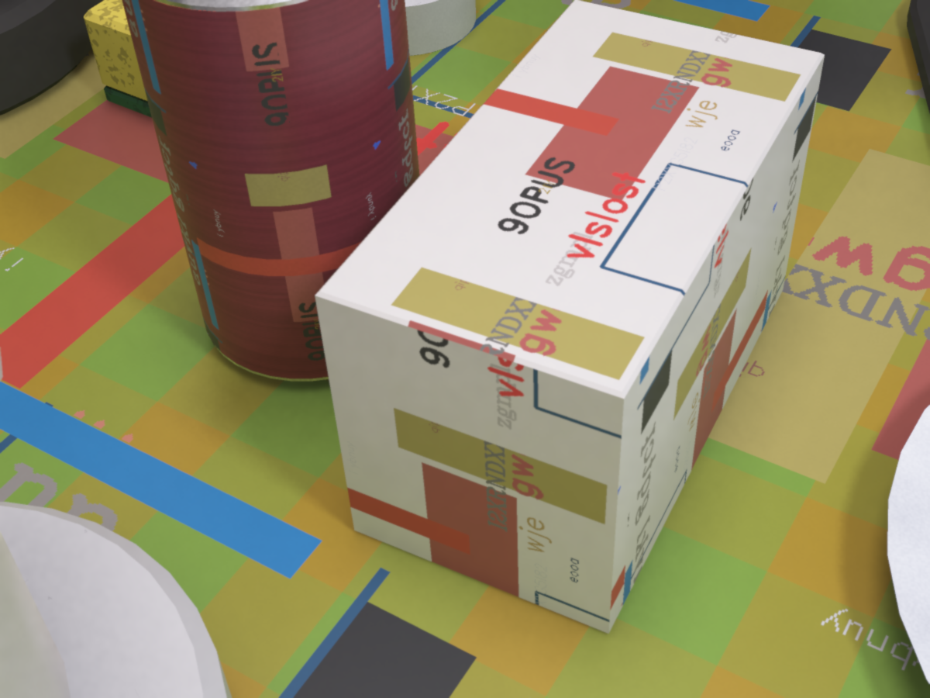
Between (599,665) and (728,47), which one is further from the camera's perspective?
(728,47)

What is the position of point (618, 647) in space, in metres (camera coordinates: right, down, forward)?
(0.035, 0.068, 0.290)

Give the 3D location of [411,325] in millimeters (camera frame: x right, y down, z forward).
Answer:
(-11, -5, 253)

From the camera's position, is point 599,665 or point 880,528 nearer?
point 599,665

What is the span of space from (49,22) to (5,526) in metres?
0.239

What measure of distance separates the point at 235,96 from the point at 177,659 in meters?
0.123

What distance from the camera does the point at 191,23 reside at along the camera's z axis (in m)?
0.274

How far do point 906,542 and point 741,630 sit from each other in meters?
0.042

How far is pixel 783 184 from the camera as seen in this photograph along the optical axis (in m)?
0.321

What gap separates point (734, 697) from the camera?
0.918 ft

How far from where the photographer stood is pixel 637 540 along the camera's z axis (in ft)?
0.948

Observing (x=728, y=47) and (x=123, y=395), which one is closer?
(x=728, y=47)

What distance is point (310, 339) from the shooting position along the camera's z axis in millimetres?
338

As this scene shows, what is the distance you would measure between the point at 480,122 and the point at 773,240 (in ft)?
0.286

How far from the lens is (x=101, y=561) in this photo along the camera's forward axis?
27.0 centimetres

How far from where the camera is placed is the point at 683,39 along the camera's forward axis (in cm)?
32.4

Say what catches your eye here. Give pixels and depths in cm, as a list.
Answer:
- box (569, 303): 25.5 cm

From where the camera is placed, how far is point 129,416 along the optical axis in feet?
1.143
